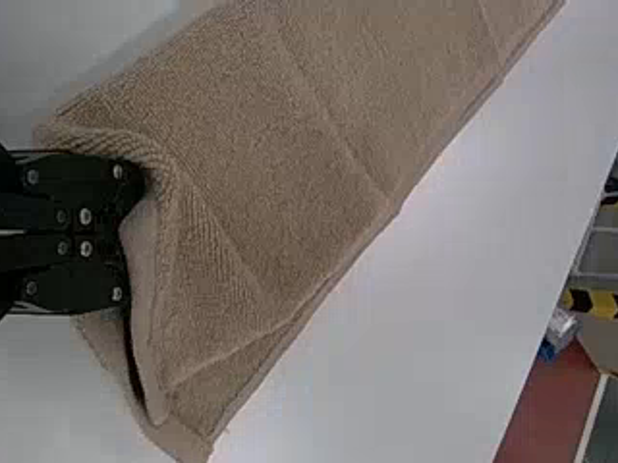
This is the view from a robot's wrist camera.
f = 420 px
The camera depth at the towel at pixel 319,126 is 254 mm.
Along the camera's viewing axis, pixel 277,301 is 241 mm out.
Pixel 132,259 sits 180 mm from the camera.
The camera depth at pixel 29,128 is 175 mm.
The camera's distance to pixel 365,357 comes out to 288 mm.
